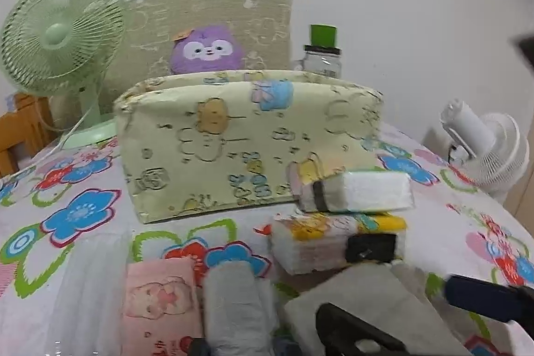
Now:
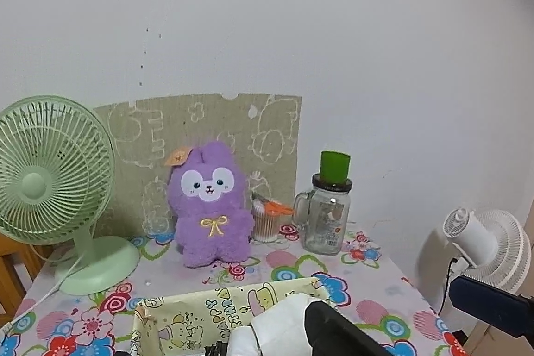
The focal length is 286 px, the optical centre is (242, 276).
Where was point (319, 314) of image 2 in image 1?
on the gripper
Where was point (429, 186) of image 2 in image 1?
[421, 83]
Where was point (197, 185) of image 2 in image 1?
[198, 50]
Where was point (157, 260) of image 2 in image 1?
hidden
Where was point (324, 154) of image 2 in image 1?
[313, 26]
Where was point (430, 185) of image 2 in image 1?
[422, 82]
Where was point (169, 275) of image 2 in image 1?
hidden
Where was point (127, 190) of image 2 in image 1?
[132, 71]
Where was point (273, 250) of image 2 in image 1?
hidden
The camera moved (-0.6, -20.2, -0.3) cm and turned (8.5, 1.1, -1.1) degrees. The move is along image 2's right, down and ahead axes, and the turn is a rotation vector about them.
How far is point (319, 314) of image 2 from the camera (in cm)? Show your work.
In image 1: it moves with the camera, so can't triangulate
Depth by eye ≈ 10.3 cm
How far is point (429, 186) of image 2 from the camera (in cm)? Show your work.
In image 1: (421, 83)
Lens distortion: too large to triangulate
Depth by eye ≈ 63.0 cm
